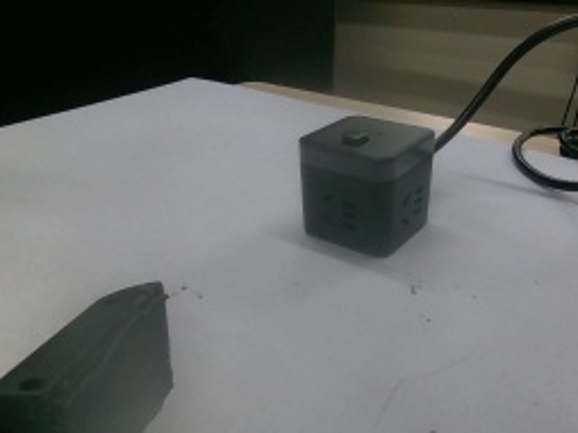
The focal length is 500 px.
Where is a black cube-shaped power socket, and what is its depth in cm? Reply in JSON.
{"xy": [362, 156], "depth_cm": 24.8}
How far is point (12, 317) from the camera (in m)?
0.235
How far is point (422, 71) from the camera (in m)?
1.559
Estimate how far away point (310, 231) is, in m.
0.292
